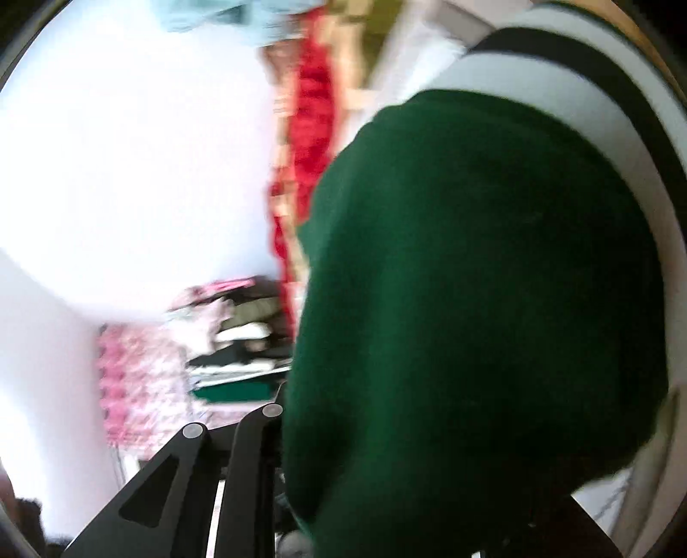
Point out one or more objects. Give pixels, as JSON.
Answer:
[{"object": "bright white wall", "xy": [128, 149]}]

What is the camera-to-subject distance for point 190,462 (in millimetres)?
52

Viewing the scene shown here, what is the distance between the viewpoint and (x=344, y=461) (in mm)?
55

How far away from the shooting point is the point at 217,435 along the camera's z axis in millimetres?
71

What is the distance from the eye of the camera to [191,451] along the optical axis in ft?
0.19

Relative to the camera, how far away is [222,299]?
73.83 inches

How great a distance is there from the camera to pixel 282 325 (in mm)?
1985

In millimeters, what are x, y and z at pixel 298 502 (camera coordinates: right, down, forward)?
(-12, 58, 53)

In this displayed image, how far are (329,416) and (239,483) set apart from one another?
29 mm

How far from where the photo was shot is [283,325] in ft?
6.51

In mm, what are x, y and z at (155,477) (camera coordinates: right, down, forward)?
(-53, 53, 45)

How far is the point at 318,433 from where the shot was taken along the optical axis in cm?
5.8
